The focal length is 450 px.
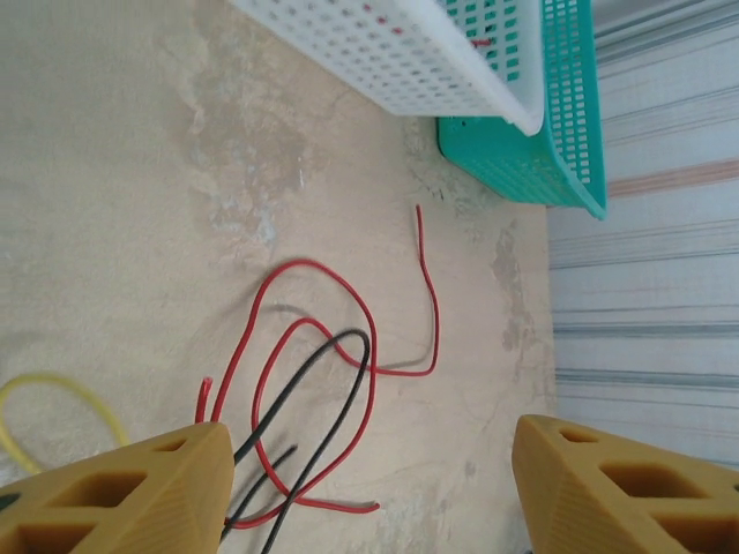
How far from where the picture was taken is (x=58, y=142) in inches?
6.39

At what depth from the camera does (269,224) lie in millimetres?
242

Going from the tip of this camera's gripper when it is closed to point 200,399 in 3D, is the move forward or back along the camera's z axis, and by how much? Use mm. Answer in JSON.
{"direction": "forward", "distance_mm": 104}

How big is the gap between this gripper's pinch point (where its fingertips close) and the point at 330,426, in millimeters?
184

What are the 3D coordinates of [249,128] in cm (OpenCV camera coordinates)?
(-6.0, -7.6, 23.6)

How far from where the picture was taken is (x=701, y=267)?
644 mm

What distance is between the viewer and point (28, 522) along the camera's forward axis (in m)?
0.059

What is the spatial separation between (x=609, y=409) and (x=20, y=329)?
29.93 inches

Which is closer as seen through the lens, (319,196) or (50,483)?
(50,483)

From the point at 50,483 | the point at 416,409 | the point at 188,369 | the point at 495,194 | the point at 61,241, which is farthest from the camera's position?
the point at 495,194

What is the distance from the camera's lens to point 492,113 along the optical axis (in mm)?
281

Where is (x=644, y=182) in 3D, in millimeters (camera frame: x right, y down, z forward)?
(437, -142, 696)

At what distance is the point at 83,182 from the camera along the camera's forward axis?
6.62 inches

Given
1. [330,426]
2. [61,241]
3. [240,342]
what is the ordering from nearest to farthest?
[61,241] → [240,342] → [330,426]

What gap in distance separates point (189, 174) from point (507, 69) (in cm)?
23.7

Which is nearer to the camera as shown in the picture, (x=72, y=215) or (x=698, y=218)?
(x=72, y=215)

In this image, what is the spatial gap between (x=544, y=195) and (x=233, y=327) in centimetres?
37.8

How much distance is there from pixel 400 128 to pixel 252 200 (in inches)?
6.87

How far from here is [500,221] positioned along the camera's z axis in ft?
1.754

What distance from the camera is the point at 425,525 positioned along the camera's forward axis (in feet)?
1.133

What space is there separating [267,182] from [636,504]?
21.9cm

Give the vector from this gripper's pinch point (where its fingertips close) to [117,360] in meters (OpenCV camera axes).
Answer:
(-0.097, -0.001, 0.079)

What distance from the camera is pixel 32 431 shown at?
14.9 centimetres

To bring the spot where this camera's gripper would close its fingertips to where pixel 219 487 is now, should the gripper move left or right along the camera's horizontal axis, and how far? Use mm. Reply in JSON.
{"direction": "left", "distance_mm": 29}

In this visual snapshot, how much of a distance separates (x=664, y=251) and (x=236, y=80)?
0.684 metres

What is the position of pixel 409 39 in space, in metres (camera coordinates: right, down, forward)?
(0.022, -0.113, 0.216)

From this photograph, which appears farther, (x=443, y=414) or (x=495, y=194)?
(x=495, y=194)
